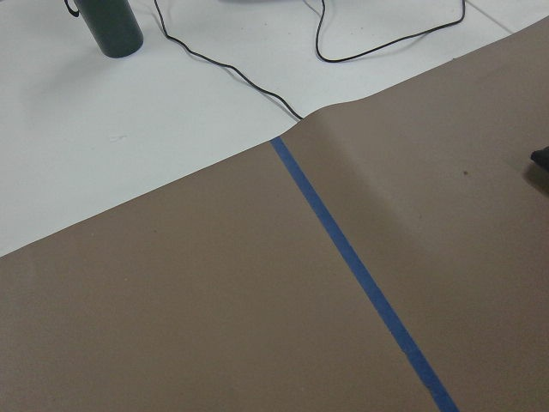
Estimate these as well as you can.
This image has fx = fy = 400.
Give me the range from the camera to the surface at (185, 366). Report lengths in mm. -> It's roughly 272 mm from the lens.
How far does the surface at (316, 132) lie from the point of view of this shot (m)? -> That's 0.364 m.
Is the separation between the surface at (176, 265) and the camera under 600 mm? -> yes
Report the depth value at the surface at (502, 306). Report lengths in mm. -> The surface at (502, 306) sits about 269 mm away.
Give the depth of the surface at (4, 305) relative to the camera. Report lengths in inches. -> About 12.3 in from the camera.
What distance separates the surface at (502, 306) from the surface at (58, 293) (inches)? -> I'd say 12.8 in.
